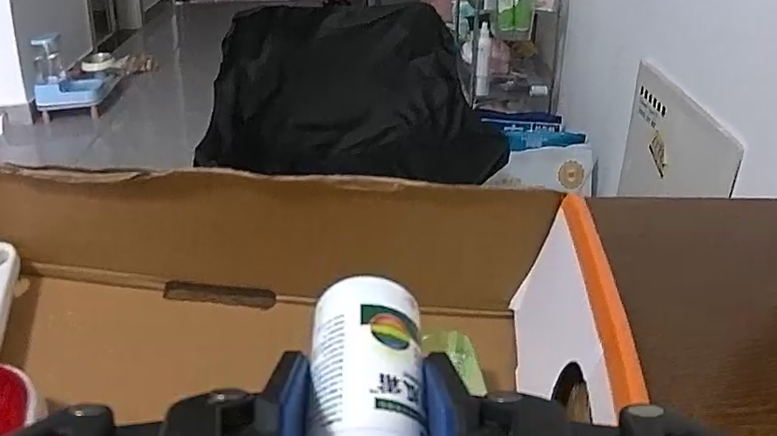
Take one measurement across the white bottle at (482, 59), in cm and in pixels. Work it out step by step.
Real size ≈ 23.0 cm
Endpoints: (482, 98), (484, 18)
Size in the image = √((484 − 482)² + (98 − 18)²) = 80 px
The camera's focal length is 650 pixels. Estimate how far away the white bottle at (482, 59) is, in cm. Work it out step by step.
Distance = focal length × real size / size in the image = 650 × 23.0 / 80 = 186.9 cm
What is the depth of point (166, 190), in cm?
29.7
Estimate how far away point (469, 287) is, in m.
0.30
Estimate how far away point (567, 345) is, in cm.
22.6
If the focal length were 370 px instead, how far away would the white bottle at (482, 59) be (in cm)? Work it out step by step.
Distance = focal length × real size / size in the image = 370 × 23.0 / 80 = 106.4 cm
